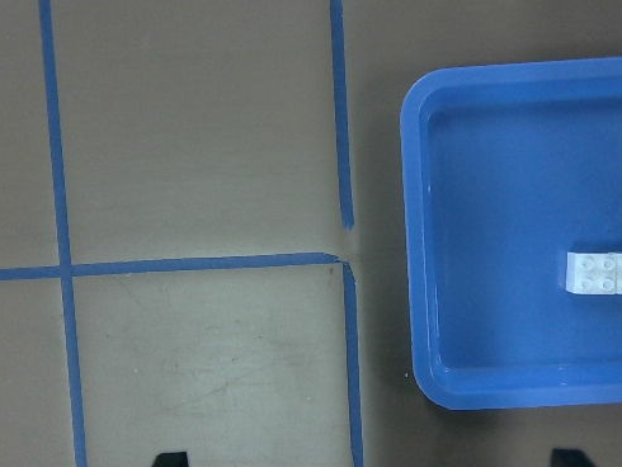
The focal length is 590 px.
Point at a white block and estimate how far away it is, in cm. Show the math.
Position in the image: (593, 272)
Opposite edges: (612, 253), (612, 293)
Size in pixels = 293 − 253 = 40 px
Physical size ≈ 3.2 cm
Depth = focal length × physical size ÷ size in pixels = 590 × 3.2 ÷ 40 = 47.2 cm
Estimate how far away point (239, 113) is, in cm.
49.0
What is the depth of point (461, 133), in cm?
48.1
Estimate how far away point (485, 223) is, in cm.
48.6
